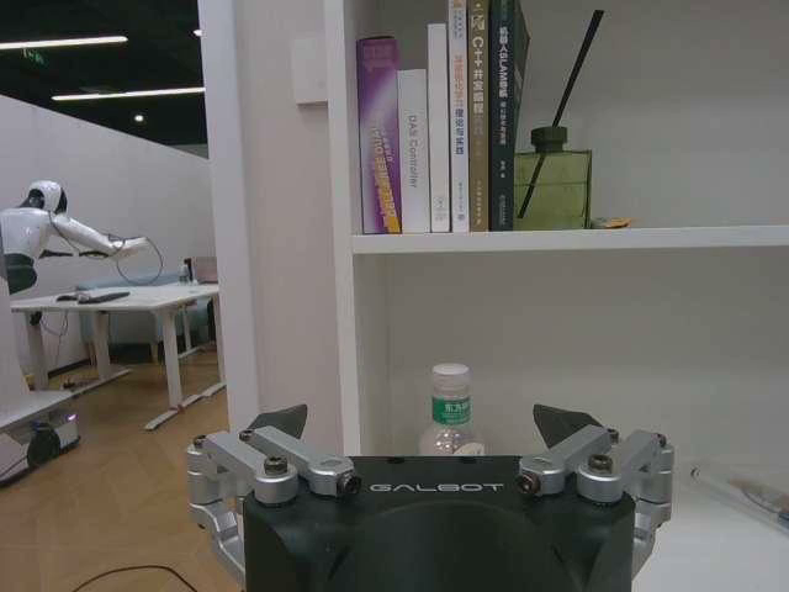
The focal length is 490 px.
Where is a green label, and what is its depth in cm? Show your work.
Pixel: (448, 412)
Opposite edges: (433, 411), (470, 411)
Apparent span = 470 - 433 = 37 px
Real span ≈ 3.8 cm
Distance = focal length × real span / apparent span = 490 × 3.8 / 37 = 50.3 cm
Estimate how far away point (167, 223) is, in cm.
506.3
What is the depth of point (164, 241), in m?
5.019
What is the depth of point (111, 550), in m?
1.725
